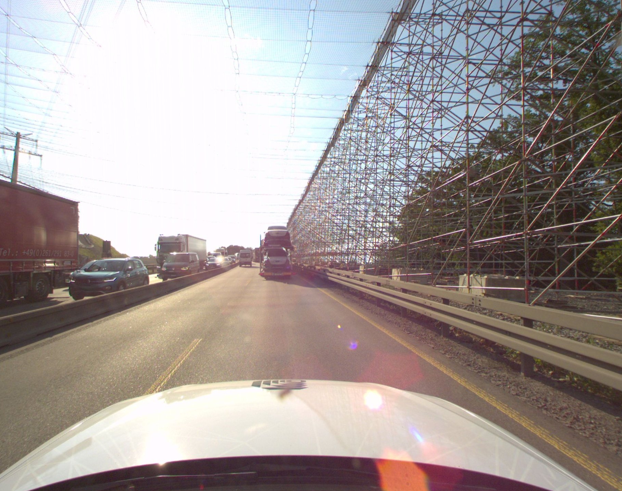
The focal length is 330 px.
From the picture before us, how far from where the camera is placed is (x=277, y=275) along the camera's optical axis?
22.6m

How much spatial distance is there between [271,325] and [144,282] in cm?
937

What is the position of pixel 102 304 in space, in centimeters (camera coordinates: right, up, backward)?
(-582, -163, -865)

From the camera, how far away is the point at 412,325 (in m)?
7.43

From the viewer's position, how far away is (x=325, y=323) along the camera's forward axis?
7519mm

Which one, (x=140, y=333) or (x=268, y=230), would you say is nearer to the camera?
(x=140, y=333)

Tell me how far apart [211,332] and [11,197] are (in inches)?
347

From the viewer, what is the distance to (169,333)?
647 cm

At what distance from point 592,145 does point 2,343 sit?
1210cm

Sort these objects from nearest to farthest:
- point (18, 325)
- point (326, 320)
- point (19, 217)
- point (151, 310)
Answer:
point (18, 325) → point (326, 320) → point (151, 310) → point (19, 217)

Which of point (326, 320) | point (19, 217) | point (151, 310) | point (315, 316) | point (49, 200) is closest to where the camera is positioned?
point (326, 320)

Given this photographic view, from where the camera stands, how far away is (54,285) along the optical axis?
11.9m

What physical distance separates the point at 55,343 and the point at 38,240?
784 cm

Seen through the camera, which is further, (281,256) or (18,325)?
(281,256)

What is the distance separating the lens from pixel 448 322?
577 cm

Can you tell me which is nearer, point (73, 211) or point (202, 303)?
point (202, 303)

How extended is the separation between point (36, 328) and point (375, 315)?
758 cm

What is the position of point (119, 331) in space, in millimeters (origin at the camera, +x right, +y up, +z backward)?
(-4041, -1777, -6553)

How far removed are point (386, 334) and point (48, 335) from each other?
6.69m

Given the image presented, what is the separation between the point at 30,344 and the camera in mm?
5508

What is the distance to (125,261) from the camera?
12860 millimetres

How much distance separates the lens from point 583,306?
39.4 ft

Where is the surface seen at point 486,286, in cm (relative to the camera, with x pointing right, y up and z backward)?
(543, -129, -1112)
